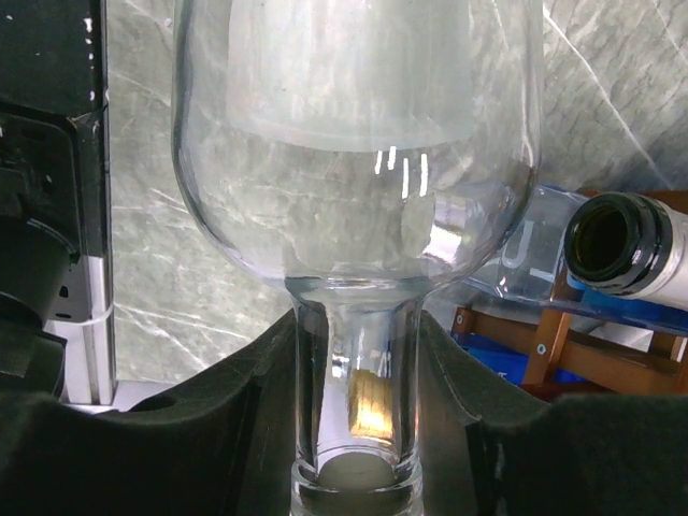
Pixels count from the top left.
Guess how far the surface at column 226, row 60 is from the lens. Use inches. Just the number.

3.4

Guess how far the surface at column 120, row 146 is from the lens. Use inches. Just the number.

10.7

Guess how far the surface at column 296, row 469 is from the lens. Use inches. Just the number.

4.5

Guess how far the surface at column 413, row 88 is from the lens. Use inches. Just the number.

3.4

